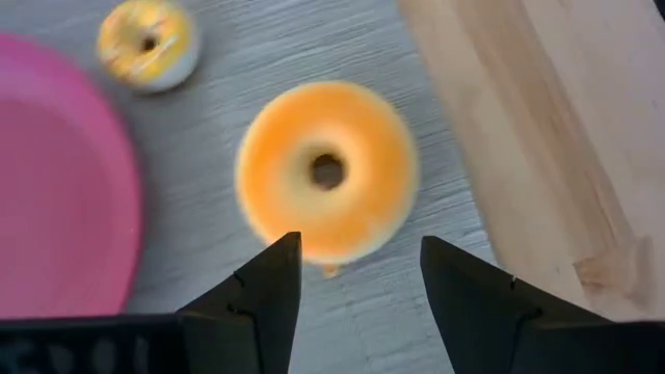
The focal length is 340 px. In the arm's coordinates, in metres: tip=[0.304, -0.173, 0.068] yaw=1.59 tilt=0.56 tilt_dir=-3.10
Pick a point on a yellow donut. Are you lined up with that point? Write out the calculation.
Yellow donut: at (328, 119)
Going straight down, the gripper lands at: (360, 254)
Error right in the picture ≈ -0.014 m
Error up in the picture ≈ 0.060 m
Picture right, in the arm's axes = (cos(yaw), sin(yaw)) = (cos(1.59), sin(1.59)) = (-0.019, 1.000)
Picture up, in the arm's axes = (-sin(yaw), cos(yaw)) = (-1.000, -0.019)
Move = error right × picture right + error up × picture up = -0.014 × (-0.019, 1.000) + 0.060 × (-1.000, -0.019) = (-0.060, -0.015) m
Goal = tip + move = (0.304, -0.173) + (-0.060, -0.015) = (0.244, -0.188) m
Distance to move = √((-0.060)² + (-0.015)²) = 0.062 m
Lined up (within 0.02 m)? 0.062 ≥ 0.02, so no
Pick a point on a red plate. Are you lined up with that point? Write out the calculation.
Red plate: at (70, 196)
Going straight down, the gripper lands at: (360, 254)
Error right in the picture ≈ -0.154 m
Error up in the picture ≈ 0.032 m
Picture right, in the arm's axes = (cos(yaw), sin(yaw)) = (cos(1.59), sin(1.59)) = (-0.019, 1.000)
Picture up, in the arm's axes = (-sin(yaw), cos(yaw)) = (-1.000, -0.019)
Move = error right × picture right + error up × picture up = -0.154 × (-0.019, 1.000) + 0.032 × (-1.000, -0.019) = (-0.029, -0.155) m
Goal = tip + move = (0.304, -0.173) + (-0.029, -0.155) = (0.275, -0.328) m
Distance to move = √((-0.029)² + (-0.155)²) = 0.158 m
Lined up (within 0.02 m)? 0.158 ≥ 0.02, so no
